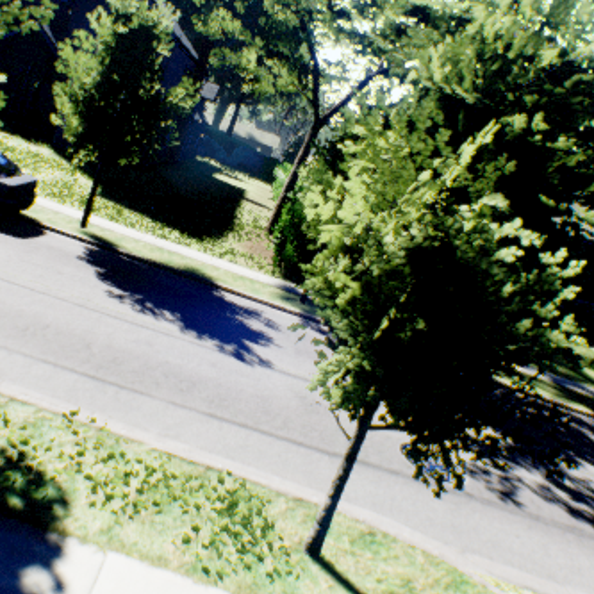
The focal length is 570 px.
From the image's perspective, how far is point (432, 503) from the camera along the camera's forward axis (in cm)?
922

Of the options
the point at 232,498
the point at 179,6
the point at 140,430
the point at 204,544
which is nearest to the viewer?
the point at 204,544

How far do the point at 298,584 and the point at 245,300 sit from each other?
33.7ft

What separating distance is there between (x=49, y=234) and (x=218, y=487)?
1062 cm

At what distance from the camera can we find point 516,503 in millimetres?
10343

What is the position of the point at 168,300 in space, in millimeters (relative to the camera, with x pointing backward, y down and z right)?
(-13541, 37, -3129)

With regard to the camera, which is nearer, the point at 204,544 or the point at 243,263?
the point at 204,544

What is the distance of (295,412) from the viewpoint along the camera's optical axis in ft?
34.0

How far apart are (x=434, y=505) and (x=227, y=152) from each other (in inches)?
2361

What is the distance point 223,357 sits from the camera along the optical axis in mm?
11502

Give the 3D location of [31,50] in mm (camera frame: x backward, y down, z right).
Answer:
(-28597, -13537, -14634)

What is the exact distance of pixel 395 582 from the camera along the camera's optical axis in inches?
275

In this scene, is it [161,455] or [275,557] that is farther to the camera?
[161,455]

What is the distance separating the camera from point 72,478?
6331 mm

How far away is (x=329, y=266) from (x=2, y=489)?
13.1 feet

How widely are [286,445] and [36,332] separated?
4.54 m

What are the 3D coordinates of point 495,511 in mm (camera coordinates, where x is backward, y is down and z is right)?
(-9795, 3254, 3009)

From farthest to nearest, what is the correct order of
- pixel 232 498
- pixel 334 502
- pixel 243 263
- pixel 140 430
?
pixel 243 263 → pixel 140 430 → pixel 232 498 → pixel 334 502

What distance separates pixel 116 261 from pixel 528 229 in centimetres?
1224

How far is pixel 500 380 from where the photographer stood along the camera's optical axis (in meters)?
17.4

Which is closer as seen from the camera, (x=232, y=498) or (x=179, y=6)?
(x=232, y=498)

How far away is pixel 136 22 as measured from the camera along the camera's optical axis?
13.9 meters

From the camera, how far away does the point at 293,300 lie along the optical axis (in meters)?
17.5
